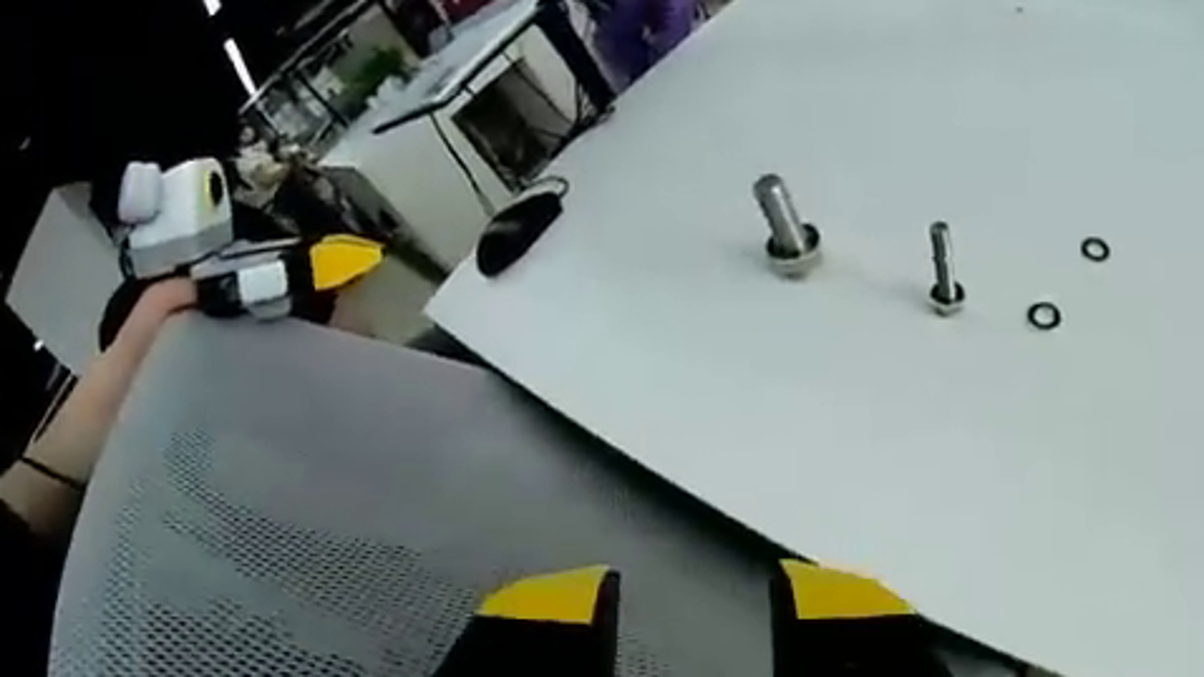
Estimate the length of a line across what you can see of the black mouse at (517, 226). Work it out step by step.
Physical size ≈ 11.5 cm
Edge pixels: (477, 268), (553, 191)
Apparent size = √((553 − 477)² + (268 − 191)²) = 108 px
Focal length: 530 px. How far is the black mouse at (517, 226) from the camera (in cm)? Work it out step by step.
Distance from the camera = focal length × physical size ÷ apparent size = 530 × 11.5 ÷ 108 = 56.4 cm
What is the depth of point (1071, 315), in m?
0.228
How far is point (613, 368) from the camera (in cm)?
36.4
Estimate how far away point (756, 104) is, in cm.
50.7
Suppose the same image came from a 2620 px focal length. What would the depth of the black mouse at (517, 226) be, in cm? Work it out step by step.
Distance from the camera = focal length × physical size ÷ apparent size = 2620 × 11.5 ÷ 108 = 279.0 cm
